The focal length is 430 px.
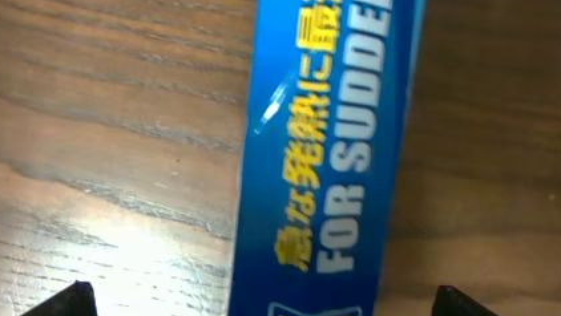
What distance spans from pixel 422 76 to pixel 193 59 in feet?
0.277

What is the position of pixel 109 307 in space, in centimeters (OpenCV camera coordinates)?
(-6.9, 6.0, 17.0)

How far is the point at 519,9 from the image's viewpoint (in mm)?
157

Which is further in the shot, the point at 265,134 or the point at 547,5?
the point at 547,5

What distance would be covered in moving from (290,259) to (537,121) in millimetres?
141

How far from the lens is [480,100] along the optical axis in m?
0.160

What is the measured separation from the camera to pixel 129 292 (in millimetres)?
169

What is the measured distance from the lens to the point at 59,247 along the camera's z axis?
16.8 centimetres

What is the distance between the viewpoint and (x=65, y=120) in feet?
0.536

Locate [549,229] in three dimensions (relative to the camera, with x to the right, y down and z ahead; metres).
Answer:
(0.100, 0.027, 0.164)

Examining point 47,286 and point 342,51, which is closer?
point 342,51

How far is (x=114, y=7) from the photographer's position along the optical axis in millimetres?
159

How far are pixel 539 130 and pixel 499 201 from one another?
0.029m

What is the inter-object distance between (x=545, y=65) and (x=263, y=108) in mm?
143

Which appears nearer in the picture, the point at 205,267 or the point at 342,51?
the point at 342,51

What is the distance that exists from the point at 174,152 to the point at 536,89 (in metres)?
0.135

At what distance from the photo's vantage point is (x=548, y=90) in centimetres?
15.9

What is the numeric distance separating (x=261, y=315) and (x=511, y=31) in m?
0.146

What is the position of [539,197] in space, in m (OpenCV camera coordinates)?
(0.096, 0.015, 0.163)

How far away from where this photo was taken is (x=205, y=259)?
16.8 cm

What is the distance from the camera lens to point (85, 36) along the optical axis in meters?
0.160
